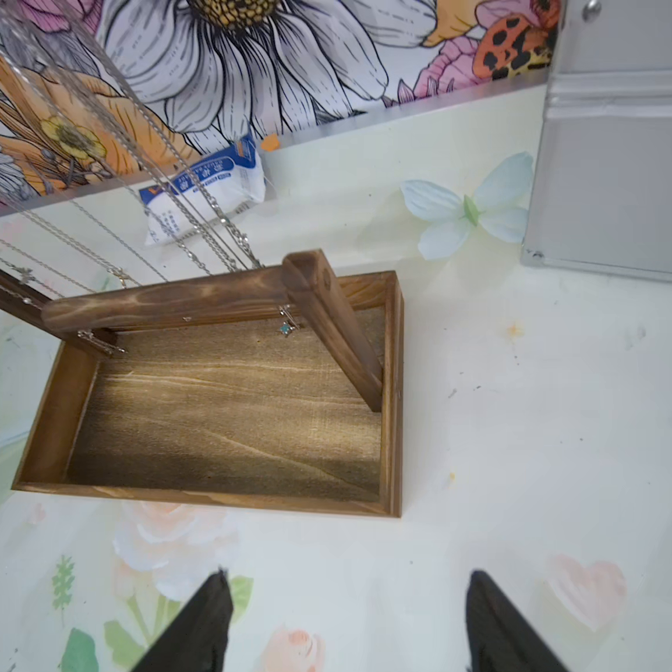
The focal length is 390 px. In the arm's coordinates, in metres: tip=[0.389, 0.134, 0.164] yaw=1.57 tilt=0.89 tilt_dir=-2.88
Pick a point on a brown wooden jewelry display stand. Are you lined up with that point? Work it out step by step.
Brown wooden jewelry display stand: at (238, 416)
Where the gripper would land, going straight down: (429, 558)
Offset right in the image: about -0.143 m
Offset up in the image: about 0.094 m
Image right, in the arm's axes = (cos(yaw), sin(yaw)) = (cos(1.57), sin(1.57)) = (0.001, 1.000)
Image up, in the arm's axes = (-sin(yaw), cos(yaw)) = (-1.000, 0.001)
Move = offset right * image right + offset up * image up = -0.143 * (0.001, 1.000) + 0.094 * (-1.000, 0.001) = (-0.094, -0.143) m
New position = tip + move = (0.389, 0.134) + (-0.094, -0.143) = (0.295, -0.009) m
Distance to move = sqrt((-0.094)^2 + (-0.143)^2) = 0.171 m
Lined up (within 0.02 m)? 0.171 >= 0.02, so no
